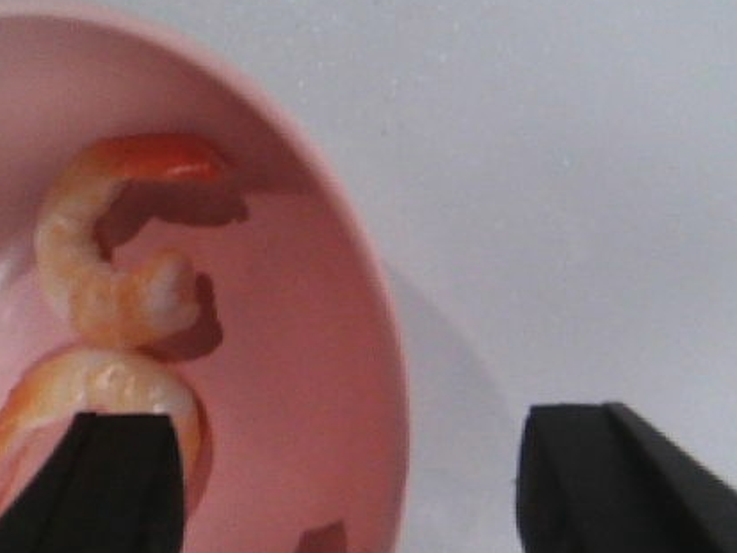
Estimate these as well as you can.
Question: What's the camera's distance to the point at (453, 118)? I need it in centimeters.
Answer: about 18.8 centimeters

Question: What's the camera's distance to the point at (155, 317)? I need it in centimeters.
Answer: about 18.0 centimeters

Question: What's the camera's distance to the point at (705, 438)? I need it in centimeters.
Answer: about 18.3 centimeters

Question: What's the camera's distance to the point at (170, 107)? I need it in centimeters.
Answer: about 15.9 centimeters

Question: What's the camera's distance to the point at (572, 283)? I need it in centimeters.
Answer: about 18.6 centimeters

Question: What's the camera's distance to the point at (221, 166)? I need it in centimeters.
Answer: about 17.2 centimeters

